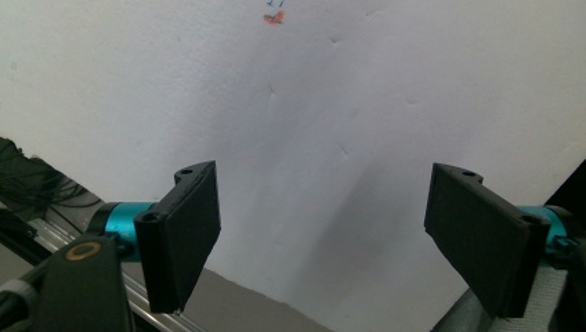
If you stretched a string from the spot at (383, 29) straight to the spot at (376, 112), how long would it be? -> 1.4 in.
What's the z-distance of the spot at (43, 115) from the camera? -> 6.6 in.
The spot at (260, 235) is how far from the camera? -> 6.2 in.
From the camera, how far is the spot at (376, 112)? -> 5.3 in.
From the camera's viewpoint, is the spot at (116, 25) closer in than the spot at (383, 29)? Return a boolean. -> False
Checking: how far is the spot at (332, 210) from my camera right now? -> 5.8 in.
